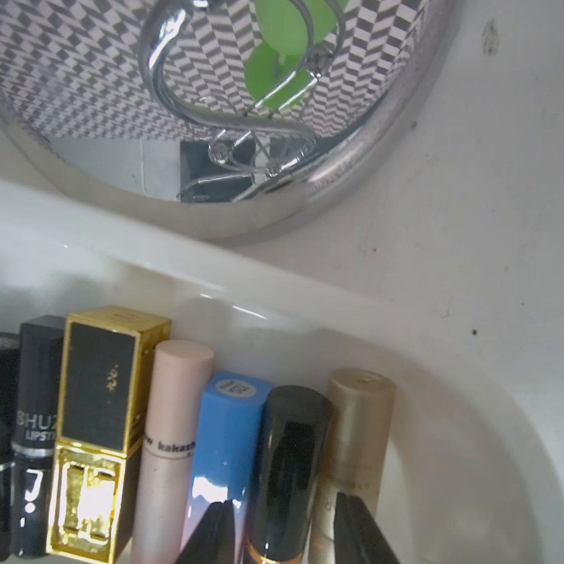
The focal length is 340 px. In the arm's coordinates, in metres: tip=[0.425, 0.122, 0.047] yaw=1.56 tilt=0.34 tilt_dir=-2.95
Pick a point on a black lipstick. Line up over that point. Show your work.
Black lipstick: pixel (293, 448)
Where the gripper would land: (280, 493)
Offset right in the picture ≈ 0.003 m
Offset up in the picture ≈ 0.014 m
Picture right, in the arm's axes = (cos(yaw), sin(yaw)) = (cos(1.56), sin(1.56)) = (0.011, 1.000)
Picture up, in the arm's axes = (-sin(yaw), cos(yaw)) = (-1.000, 0.011)
Move = offset right × picture right + offset up × picture up = 0.003 × (0.011, 1.000) + 0.014 × (-1.000, 0.011) = (-0.014, 0.003) m
Goal = tip + move = (0.425, 0.122) + (-0.014, 0.003) = (0.411, 0.125) m
Length of the move = √((-0.014)² + 0.003²) = 0.014 m
Lined up to begin with (within 0.02 m)? 0.014 < 0.02, so yes
